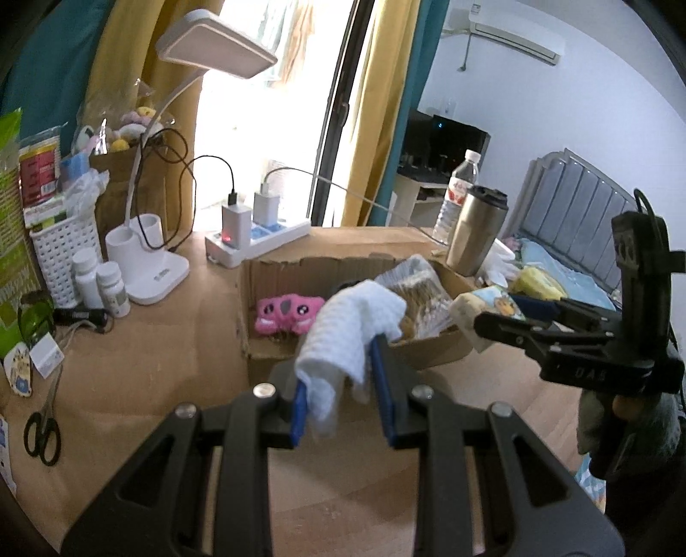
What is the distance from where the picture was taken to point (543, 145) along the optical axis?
1.445 metres

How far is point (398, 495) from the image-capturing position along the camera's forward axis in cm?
15.4

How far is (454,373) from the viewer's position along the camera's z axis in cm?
27.3

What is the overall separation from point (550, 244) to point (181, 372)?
2.446m

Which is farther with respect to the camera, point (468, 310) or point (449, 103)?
point (449, 103)

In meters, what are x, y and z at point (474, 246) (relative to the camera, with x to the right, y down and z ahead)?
(0.243, -0.056, 0.435)

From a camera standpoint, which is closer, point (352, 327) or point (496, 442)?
point (496, 442)

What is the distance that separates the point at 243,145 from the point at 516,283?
178.7 cm

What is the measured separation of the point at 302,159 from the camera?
142.9 cm

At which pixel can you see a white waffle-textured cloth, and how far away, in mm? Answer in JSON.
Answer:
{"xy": [350, 326], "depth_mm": 104}

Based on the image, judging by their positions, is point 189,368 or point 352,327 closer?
point 352,327

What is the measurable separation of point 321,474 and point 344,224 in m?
1.041

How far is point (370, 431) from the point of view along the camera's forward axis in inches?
7.99

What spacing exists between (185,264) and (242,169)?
1.740 meters

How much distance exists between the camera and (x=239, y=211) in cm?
32.5

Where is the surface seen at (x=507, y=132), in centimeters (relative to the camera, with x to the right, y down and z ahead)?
(133.7, -116.2, 156.1)

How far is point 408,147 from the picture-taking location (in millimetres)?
1580

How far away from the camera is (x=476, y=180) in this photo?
0.484 meters
